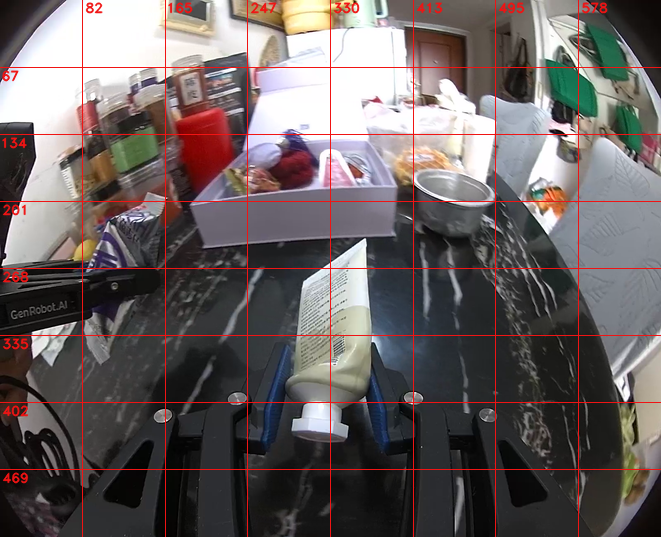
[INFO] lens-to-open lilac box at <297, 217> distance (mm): 256
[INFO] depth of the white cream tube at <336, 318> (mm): 112
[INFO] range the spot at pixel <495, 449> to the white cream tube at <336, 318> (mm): 83
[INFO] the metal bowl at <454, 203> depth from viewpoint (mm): 214
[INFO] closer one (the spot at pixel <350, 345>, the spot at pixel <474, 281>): spot at pixel <350, 345>
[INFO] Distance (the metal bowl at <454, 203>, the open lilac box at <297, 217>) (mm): 159
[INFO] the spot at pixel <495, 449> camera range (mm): 47
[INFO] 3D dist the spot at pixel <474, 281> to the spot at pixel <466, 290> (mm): 17
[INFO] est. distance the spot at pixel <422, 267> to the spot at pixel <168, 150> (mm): 402
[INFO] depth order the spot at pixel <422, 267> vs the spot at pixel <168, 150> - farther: spot at pixel <168, 150>
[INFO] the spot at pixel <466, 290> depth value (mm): 204
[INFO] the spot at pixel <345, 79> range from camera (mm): 446
